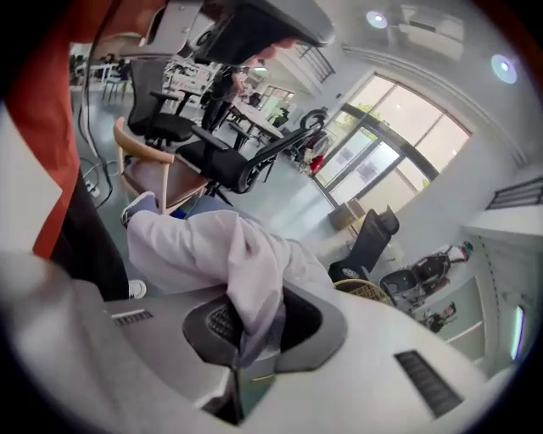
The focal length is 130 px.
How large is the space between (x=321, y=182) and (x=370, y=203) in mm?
1722

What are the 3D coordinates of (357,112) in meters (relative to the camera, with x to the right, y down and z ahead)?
(2.781, -3.329, 2.996)

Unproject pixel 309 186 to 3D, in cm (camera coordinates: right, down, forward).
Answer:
(109.0, -81.6, 356.6)

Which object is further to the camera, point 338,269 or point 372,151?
point 372,151

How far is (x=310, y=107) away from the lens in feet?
12.979

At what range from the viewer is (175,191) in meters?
0.552

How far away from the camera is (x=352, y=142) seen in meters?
3.316

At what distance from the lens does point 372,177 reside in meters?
2.999

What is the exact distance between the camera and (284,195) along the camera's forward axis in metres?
2.415

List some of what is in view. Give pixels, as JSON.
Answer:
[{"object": "garment", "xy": [212, 254]}]

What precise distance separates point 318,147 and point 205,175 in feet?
12.817

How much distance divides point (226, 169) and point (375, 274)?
125.94 inches

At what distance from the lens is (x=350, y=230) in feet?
11.073

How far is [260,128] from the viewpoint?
1.375m

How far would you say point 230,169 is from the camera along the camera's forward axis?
850mm

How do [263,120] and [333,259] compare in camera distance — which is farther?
[333,259]

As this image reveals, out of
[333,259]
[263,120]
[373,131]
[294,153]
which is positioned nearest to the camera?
[263,120]

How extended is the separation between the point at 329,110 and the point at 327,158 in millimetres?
1725
